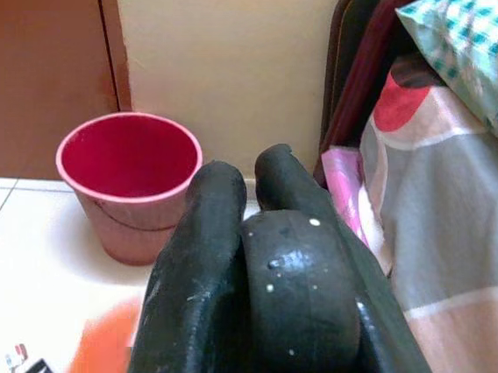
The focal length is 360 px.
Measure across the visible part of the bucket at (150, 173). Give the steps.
Real span ≈ 26.8 cm
Edges: (85, 212), (199, 144)
Apparent span = √((199 − 85)² + (212 − 144)²) = 133 px
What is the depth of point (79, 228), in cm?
92.3
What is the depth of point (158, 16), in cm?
69.1
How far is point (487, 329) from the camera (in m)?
0.347
